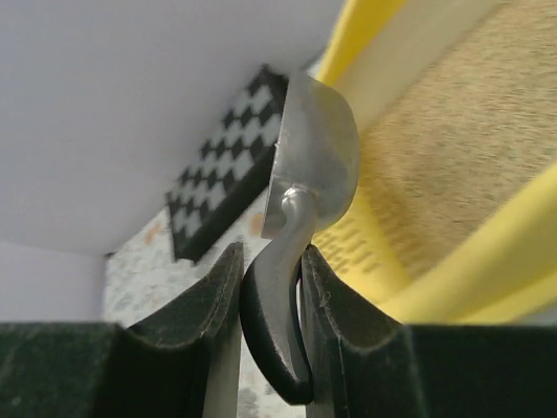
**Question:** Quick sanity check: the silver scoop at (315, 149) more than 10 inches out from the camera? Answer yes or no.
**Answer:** no

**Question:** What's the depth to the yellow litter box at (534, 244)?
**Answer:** Close to 8.1 inches.

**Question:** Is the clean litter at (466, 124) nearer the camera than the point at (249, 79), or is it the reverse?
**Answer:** the clean litter at (466, 124)

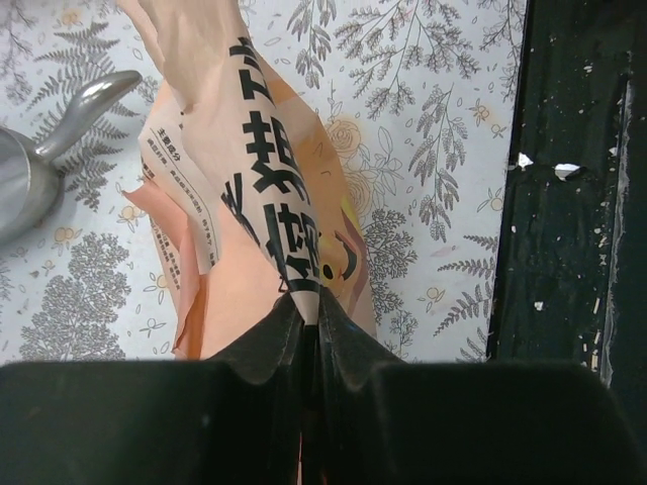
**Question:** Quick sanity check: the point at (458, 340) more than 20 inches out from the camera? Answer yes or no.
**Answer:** no

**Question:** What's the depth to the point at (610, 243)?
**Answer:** Close to 9.9 inches.

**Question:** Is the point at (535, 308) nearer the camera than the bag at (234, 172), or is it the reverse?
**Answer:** the bag at (234, 172)

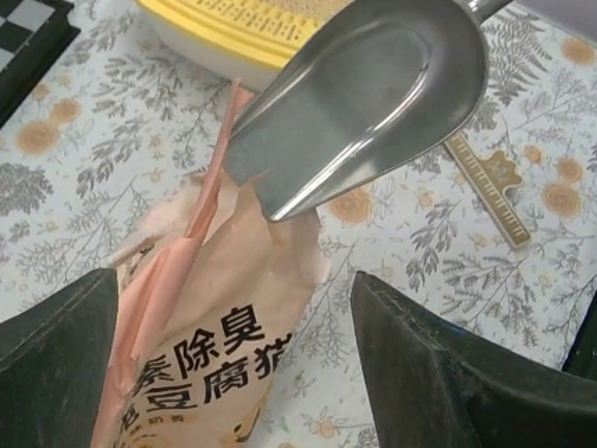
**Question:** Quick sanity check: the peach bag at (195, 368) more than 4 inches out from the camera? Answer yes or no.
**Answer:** yes

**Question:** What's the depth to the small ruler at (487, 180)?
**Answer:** Close to 22.2 inches.

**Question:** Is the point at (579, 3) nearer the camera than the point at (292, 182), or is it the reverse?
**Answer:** the point at (292, 182)

